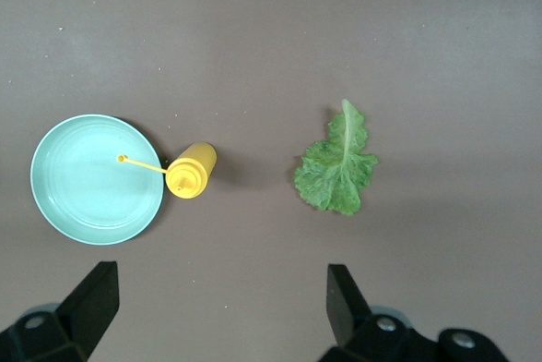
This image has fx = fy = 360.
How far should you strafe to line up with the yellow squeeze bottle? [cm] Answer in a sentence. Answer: My estimate is 5.5 centimeters to the left.
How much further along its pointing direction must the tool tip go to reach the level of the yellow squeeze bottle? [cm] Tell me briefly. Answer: 23.3 centimeters or so.
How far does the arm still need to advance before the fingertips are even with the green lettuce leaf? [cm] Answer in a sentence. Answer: It's 36.2 centimeters.
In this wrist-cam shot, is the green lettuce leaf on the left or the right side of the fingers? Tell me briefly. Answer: Right for the green lettuce leaf.
